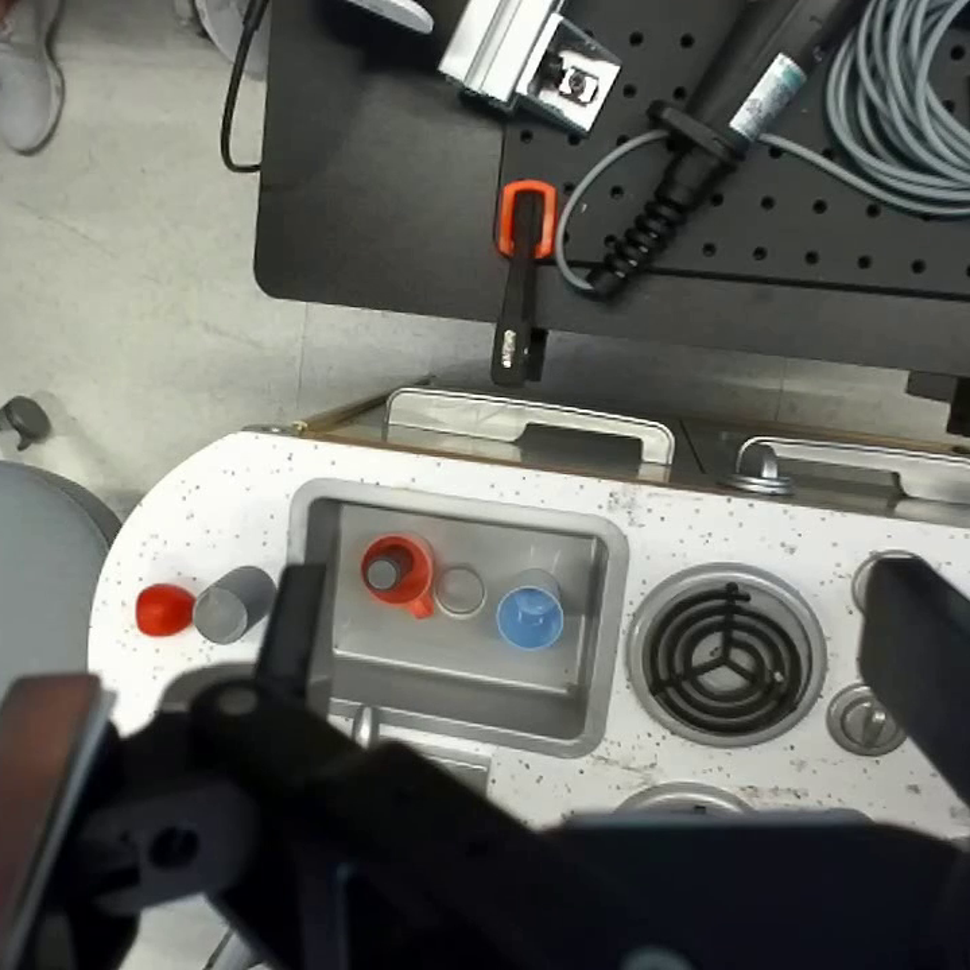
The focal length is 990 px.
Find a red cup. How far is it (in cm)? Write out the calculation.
Pixel: (419, 571)
Opposite edges: (361, 576), (434, 576)
Span in pixels = 434 - 361 = 73 px
True span ≈ 5.6 cm
Depth = focal length * true span / span in pixels = 990 * 5.6 / 73 = 75.9 cm
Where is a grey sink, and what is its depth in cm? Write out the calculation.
Pixel: (447, 682)
Opposite edges: (434, 730), (466, 500)
Span in pixels = sqrt((466 - 434)^2 + (730 - 500)^2) = 232 px
True span ≈ 17.8 cm
Depth = focal length * true span / span in pixels = 990 * 17.8 / 232 = 76.0 cm
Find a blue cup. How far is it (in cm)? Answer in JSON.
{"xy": [530, 617], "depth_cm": 71.0}
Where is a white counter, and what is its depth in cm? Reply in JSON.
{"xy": [705, 528], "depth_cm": 68.0}
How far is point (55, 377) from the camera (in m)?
1.43
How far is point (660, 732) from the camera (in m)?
0.71
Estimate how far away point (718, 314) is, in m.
0.54
